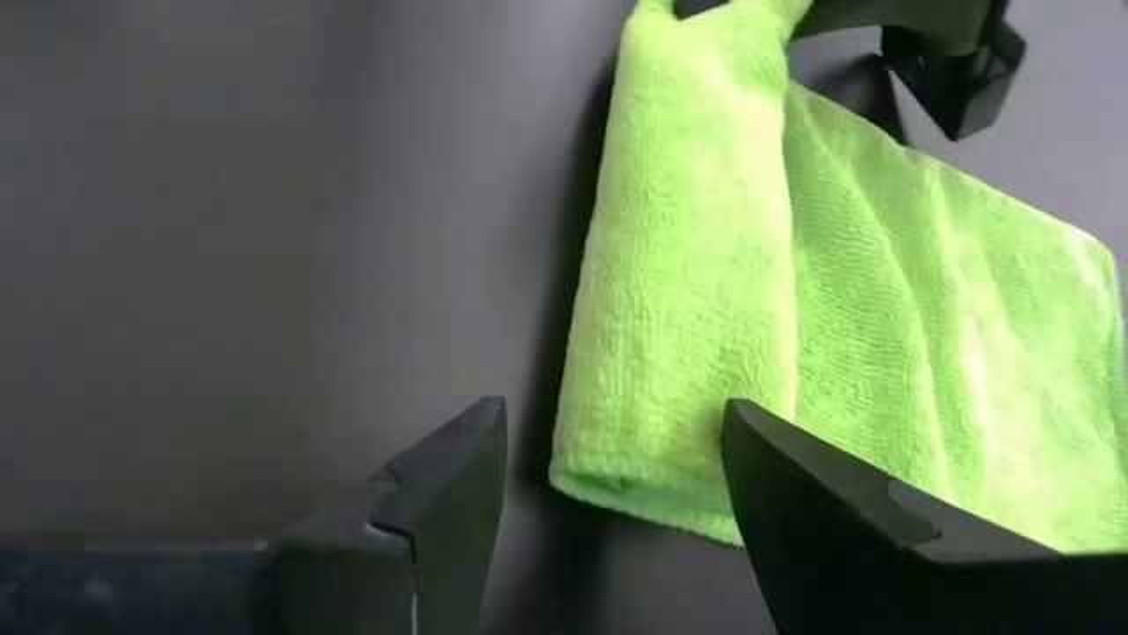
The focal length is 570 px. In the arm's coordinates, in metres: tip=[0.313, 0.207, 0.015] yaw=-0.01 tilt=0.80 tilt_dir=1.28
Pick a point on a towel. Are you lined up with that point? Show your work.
Towel: pixel (820, 281)
Going straight down, the gripper lands at: (614, 421)
Offset right in the image ≈ 0.073 m
Offset up in the image ≈ 0.050 m
Image right, in the arm's axes = (cos(yaw), sin(yaw)) = (cos(-0.01), sin(-0.01)) = (1.000, -0.010)
Image up, in the arm's axes = (-sin(yaw), cos(yaw)) = (0.010, 1.000)
Move = offset right × image right + offset up × image up = 0.073 × (1.000, -0.010) + 0.050 × (0.010, 1.000) = (0.073, 0.049) m
Target = tip + move = (0.313, 0.207) + (0.073, 0.049) = (0.386, 0.256) m
Distance to move = √(0.073² + 0.049²) = 0.088 m
Lined up (within 0.02 m)? 0.088 ≥ 0.02, so no
